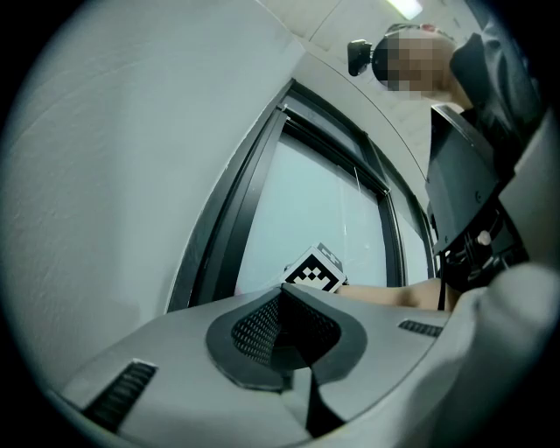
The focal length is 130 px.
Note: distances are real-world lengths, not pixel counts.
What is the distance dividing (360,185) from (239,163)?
764mm

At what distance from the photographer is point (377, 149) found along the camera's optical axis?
1287 millimetres

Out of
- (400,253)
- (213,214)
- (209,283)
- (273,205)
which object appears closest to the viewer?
(209,283)

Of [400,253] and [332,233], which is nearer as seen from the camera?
[332,233]

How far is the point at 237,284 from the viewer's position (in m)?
0.283

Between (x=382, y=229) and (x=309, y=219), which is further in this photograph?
(x=382, y=229)

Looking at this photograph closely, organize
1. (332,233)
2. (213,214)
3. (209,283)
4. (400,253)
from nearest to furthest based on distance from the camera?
(209,283), (213,214), (332,233), (400,253)

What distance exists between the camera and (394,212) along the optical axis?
0.683m

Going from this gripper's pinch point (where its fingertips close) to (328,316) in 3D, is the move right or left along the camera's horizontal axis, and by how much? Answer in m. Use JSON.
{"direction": "right", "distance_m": 0.017}

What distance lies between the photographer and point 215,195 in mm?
246

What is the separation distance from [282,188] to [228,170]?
0.205 meters

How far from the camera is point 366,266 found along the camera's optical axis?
0.519 meters

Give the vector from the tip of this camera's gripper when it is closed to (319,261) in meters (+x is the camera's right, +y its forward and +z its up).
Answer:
(0.043, 0.058, 0.003)

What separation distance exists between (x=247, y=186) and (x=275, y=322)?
280mm

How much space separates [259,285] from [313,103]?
5.146 feet

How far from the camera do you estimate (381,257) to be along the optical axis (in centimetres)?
60.4

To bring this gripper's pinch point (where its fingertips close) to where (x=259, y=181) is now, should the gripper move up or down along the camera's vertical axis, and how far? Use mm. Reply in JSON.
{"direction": "up", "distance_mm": 158}

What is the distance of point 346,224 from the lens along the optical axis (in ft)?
1.780

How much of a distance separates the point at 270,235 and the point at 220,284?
0.622 feet

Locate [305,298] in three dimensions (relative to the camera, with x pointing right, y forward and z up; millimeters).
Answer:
(17, 82, -51)

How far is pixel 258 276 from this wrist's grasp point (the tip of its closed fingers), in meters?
0.225

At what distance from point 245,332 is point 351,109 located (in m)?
1.799

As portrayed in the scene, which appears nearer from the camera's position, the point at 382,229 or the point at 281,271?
the point at 281,271

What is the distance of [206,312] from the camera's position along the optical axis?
0.062 metres

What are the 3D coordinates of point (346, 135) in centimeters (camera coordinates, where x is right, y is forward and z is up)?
(63.1, 107.2, 86.3)

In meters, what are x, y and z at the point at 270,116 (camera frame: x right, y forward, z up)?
(-0.042, 0.448, 0.432)

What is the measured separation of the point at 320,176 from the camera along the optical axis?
1.865 feet
